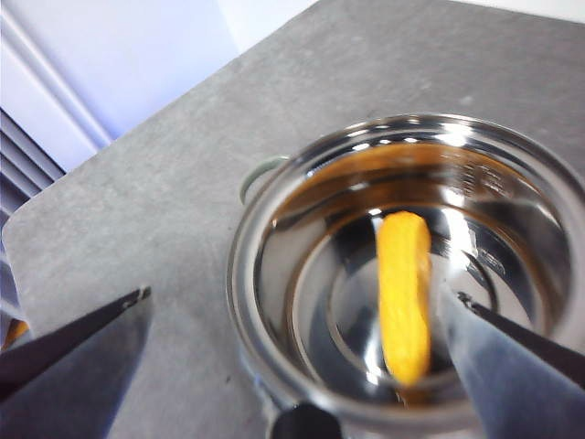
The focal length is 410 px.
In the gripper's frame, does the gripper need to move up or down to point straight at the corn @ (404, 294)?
Move the gripper down.
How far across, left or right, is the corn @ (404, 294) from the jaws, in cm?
Best guess: 7.6 cm to the right.
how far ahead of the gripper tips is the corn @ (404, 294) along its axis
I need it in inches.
About 5.6 in along the axis.
